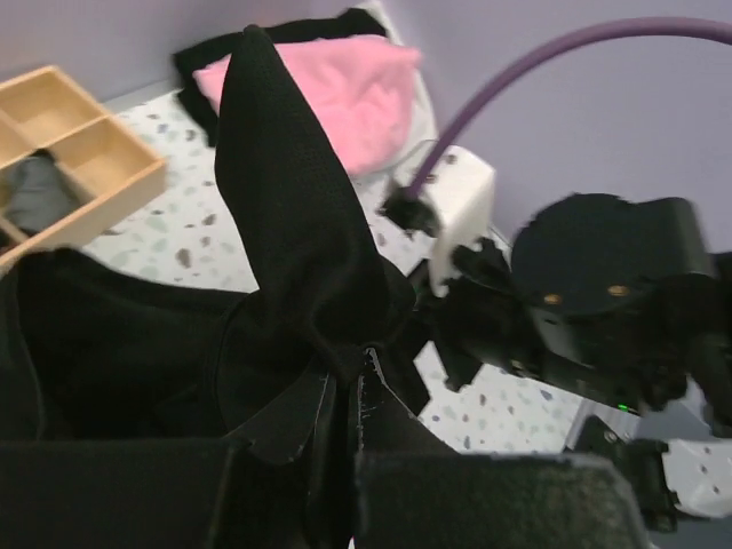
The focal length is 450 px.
point [464, 201] camera distance - 23 cm
point [87, 515] observed depth - 3 cm
point [678, 195] observed depth - 58 cm
